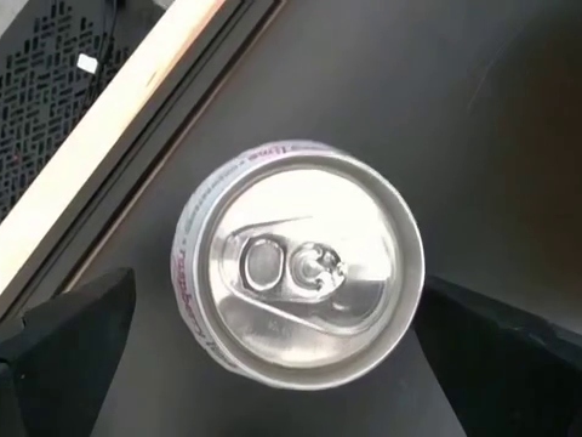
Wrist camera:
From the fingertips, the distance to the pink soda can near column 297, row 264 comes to 1.1 cm.
